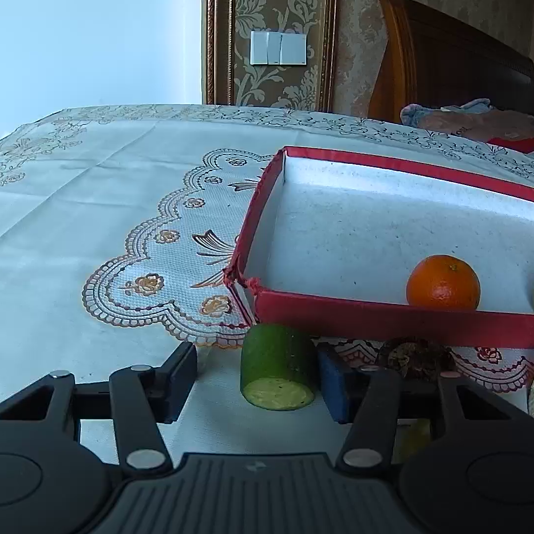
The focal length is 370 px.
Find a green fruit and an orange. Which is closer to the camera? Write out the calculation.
Green fruit: at (279, 368), depth ≈ 13.7 cm
Orange: at (441, 282), depth ≈ 17.9 cm
Depths: 13.7 < 17.9
Closer to the camera: green fruit
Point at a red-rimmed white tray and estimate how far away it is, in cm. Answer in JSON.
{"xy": [337, 230], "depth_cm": 27.2}
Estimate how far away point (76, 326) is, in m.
0.184
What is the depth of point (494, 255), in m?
0.251
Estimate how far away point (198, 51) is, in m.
0.755
